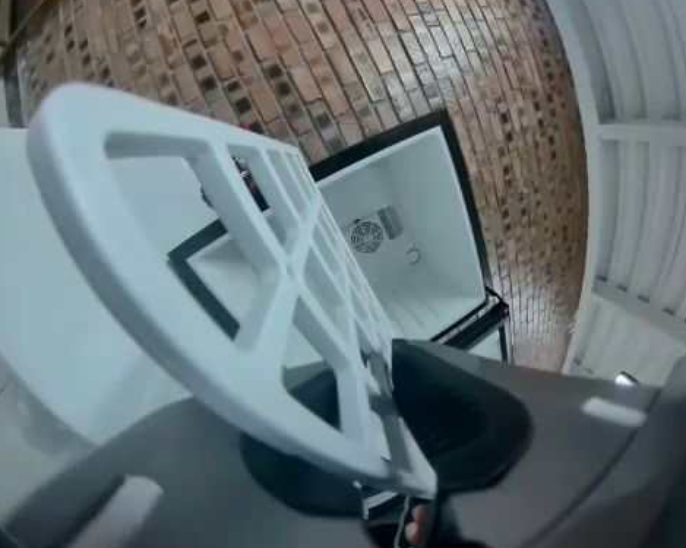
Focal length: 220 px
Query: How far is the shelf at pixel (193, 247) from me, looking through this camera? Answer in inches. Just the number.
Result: 10.6
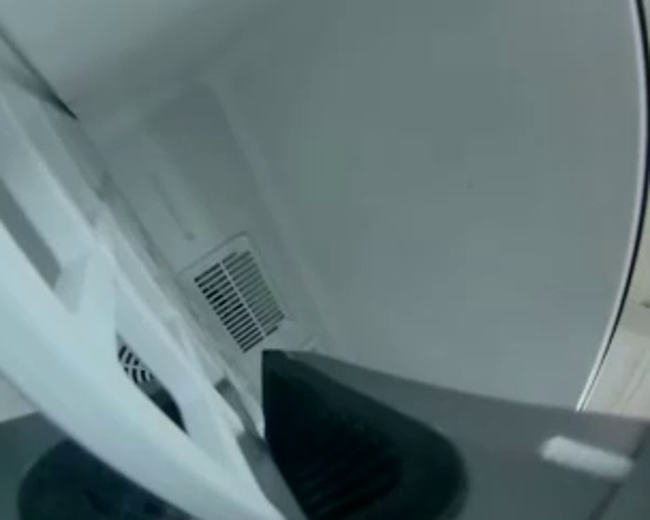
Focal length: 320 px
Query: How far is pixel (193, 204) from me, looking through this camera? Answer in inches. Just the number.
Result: 7.7
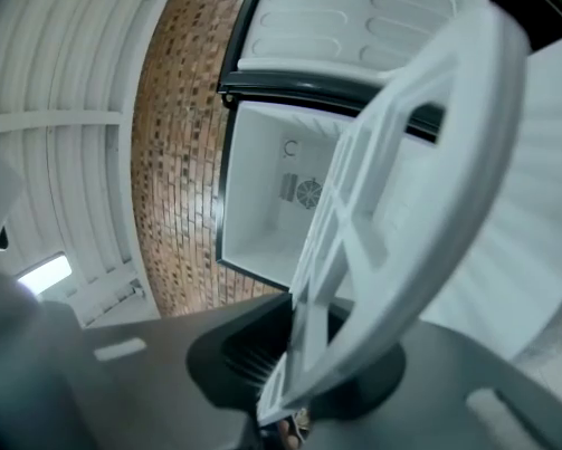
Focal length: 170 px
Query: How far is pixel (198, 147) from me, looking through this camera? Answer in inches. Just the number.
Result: 30.1
